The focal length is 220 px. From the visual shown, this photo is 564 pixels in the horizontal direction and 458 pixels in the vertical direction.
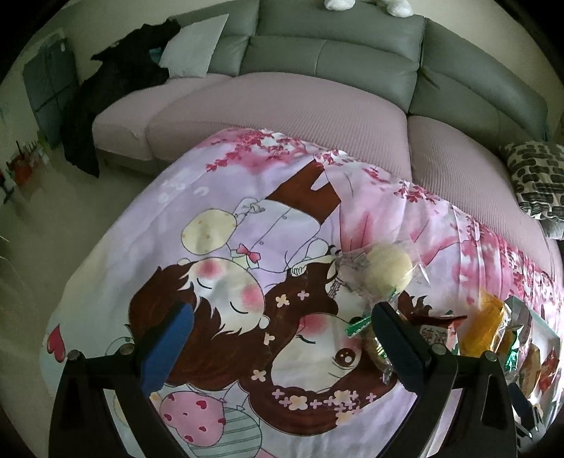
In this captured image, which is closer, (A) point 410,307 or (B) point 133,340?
(B) point 133,340

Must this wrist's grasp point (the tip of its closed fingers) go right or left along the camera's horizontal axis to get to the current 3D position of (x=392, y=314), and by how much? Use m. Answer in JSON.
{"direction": "right", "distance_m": 0.054}

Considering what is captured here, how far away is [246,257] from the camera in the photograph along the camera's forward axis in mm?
226

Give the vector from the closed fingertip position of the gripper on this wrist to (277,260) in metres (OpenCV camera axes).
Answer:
(-0.003, -0.016, 0.096)

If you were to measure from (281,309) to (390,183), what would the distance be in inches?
10.28

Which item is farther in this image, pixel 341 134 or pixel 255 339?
pixel 341 134

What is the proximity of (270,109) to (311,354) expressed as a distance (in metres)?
0.526

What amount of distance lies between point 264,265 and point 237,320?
63mm

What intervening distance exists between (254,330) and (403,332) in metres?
0.146

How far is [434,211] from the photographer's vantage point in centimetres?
27.9

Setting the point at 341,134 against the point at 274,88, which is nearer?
the point at 341,134

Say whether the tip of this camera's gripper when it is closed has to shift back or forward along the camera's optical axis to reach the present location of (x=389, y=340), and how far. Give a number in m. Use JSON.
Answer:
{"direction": "back", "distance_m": 0.046}

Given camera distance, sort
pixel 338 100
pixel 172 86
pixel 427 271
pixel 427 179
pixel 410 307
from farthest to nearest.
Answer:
1. pixel 172 86
2. pixel 338 100
3. pixel 427 179
4. pixel 427 271
5. pixel 410 307

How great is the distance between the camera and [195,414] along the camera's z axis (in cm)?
13.9

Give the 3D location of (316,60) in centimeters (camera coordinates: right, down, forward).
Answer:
(14.3, -73.6, 63.6)

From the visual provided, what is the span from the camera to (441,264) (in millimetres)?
233

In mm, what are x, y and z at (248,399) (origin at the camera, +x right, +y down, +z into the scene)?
(-29, 139, 154)

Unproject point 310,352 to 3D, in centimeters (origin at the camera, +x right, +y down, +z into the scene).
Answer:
(2.8, 10.2, 18.2)

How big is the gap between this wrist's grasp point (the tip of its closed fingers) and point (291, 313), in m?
0.080

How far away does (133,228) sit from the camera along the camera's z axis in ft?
0.790

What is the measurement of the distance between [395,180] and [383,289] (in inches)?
8.58

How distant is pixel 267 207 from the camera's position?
26.3 centimetres

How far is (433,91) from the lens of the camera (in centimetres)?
53.3

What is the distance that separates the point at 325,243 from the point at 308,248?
22 millimetres

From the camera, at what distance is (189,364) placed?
16.6cm

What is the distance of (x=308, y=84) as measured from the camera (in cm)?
60.5

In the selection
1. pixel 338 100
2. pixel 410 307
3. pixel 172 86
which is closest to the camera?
pixel 410 307
